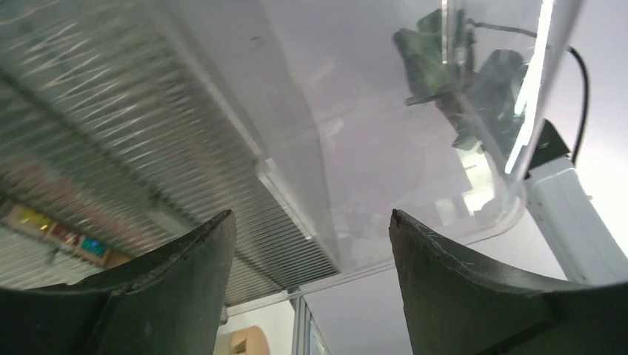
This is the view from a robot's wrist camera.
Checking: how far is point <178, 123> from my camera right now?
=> 4.8 inches, roughly.
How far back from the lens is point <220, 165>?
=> About 5.6 inches.
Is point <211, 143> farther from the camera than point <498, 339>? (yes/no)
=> Yes
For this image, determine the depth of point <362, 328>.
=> It's 28.2 inches away.
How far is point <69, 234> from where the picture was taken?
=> About 6.1 inches from the camera.
